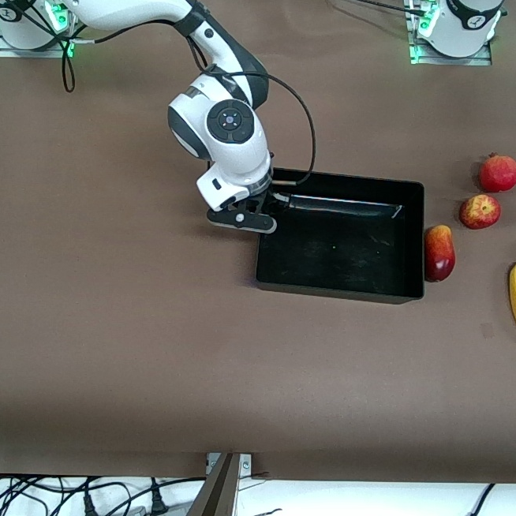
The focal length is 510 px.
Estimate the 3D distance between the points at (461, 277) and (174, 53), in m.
0.84
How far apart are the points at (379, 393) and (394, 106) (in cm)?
65.1
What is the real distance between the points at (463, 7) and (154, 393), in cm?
105.3
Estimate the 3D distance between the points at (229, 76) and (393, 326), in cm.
60.0
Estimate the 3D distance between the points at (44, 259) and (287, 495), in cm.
67.6
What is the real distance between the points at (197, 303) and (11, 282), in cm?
39.4
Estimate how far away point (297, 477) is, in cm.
95.0
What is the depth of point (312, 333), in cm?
104.3
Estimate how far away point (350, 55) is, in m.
1.26
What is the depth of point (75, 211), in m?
1.13
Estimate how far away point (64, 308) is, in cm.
106.0
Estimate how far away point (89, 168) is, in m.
1.16
